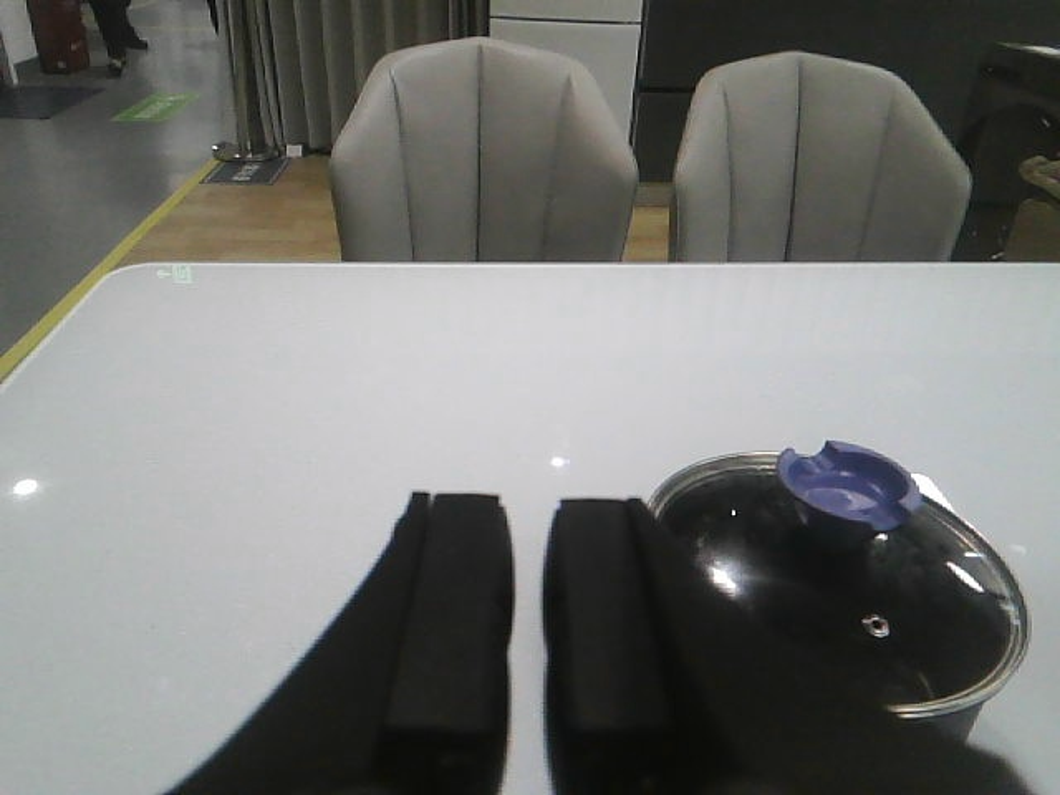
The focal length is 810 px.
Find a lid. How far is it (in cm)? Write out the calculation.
Location: (825, 542)
Endpoints: (719, 458), (1003, 683)
Size in pixels = √((1003 - 719)² + (683 - 458)²) = 362 px
True size ≈ 16.4 cm
Distance = focal length × true size / size in pixels = 810 × 16.4 / 362 = 36.7 cm
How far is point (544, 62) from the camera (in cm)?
128.8
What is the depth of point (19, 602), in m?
0.452
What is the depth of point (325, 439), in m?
0.600
